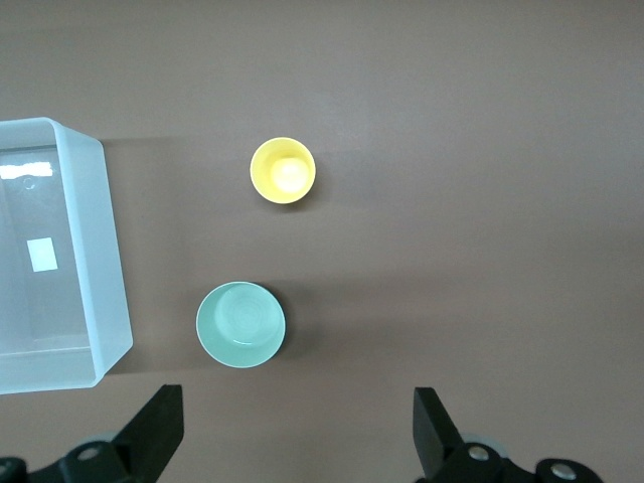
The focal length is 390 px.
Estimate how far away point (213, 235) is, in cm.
55.3
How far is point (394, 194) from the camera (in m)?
0.541
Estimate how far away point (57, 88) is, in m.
0.529
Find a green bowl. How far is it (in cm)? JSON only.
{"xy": [239, 316], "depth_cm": 56.5}
